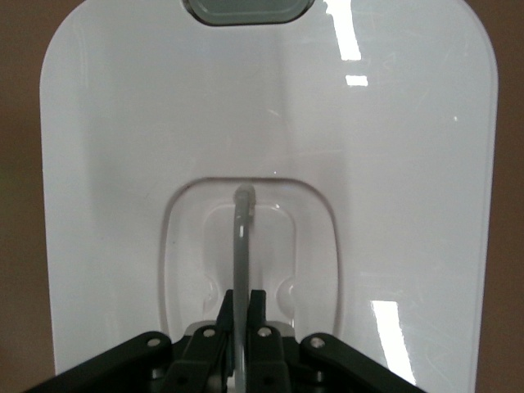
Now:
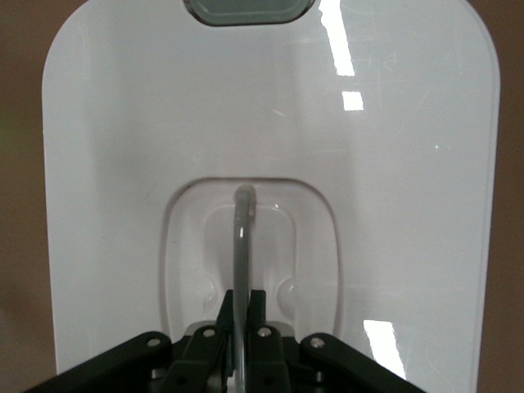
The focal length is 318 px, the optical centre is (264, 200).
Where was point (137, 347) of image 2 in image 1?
on the gripper
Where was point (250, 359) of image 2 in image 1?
on the gripper
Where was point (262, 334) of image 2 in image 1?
on the gripper
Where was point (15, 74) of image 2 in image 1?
[2, 121]
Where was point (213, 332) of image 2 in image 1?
on the gripper
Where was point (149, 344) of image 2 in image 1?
on the gripper
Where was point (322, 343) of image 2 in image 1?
on the gripper
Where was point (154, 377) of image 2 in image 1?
on the gripper
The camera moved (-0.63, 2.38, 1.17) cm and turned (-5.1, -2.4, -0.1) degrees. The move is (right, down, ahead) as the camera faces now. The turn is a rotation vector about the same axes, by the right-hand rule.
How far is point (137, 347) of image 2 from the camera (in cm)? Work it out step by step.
In image 1: it moves with the camera, so can't triangulate
Estimated depth ≈ 10.7 cm
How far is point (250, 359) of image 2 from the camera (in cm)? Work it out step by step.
In image 1: it moves with the camera, so can't triangulate
Estimated depth ≈ 9.7 cm
